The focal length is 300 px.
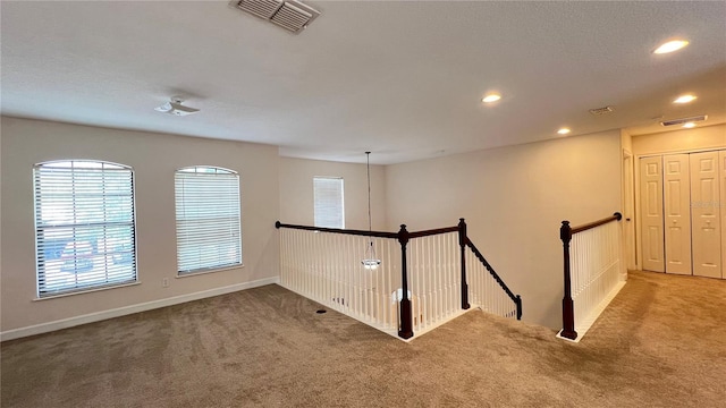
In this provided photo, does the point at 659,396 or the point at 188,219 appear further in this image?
the point at 188,219

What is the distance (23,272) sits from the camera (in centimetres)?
338

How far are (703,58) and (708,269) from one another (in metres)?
4.35

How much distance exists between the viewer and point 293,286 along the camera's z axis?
4.88 m

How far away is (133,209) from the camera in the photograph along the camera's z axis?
13.3 ft

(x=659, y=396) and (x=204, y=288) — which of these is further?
(x=204, y=288)

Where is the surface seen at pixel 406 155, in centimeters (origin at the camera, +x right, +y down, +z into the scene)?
(98, -108, 677)

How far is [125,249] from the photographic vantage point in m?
4.00

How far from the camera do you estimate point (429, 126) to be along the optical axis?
4.16 meters

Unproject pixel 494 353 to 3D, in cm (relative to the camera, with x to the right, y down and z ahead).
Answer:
(118, 134, 270)

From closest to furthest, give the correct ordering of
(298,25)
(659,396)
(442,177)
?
(298,25), (659,396), (442,177)

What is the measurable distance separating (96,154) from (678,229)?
8669mm

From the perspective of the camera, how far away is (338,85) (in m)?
2.65

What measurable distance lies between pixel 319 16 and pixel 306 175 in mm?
5154

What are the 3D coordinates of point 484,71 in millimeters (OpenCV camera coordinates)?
(984, -1067, 2428)

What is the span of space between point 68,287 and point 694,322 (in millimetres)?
7124

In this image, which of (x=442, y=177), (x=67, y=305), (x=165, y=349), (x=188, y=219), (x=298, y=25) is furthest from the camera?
(x=442, y=177)

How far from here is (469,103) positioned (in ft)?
10.6

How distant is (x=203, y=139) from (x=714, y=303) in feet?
23.5

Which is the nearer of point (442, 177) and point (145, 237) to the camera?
point (145, 237)

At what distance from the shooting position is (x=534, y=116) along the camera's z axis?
377 cm

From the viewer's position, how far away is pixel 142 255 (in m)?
4.09

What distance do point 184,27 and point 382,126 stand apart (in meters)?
2.70
